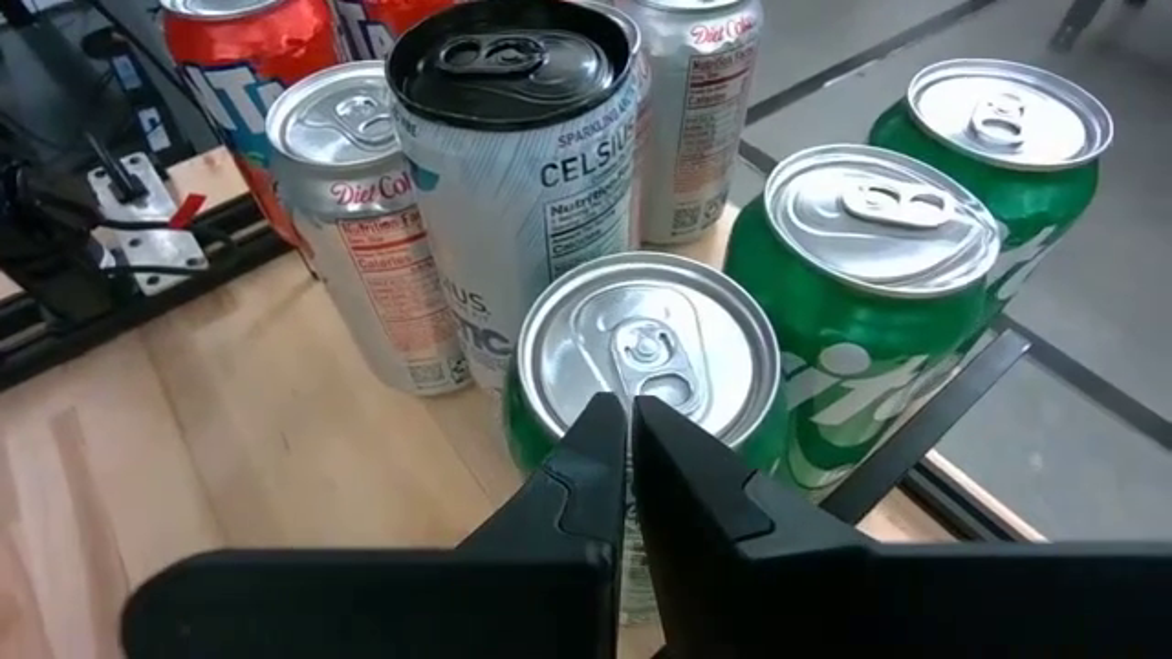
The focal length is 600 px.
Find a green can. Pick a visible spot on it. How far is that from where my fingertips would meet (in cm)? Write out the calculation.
Where the fingertips would meet: pixel (639, 424), depth ≈ 10.9 cm
Green can: pixel (645, 367), depth ≈ 12.1 cm
Ahead = object depth - fingertip depth = 12.1 - 10.9 = 1.2 cm
Right of the fingertips ≈ 0.3 cm
Down from the fingertips ≈ -1.0 cm
Total distance = √(ahead² + right² + down²) = √(1.2² + 0.3² + (-1.0)²) = 1.6 cm
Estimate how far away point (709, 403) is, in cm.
11.7
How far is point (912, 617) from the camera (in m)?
0.035
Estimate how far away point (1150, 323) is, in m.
1.448
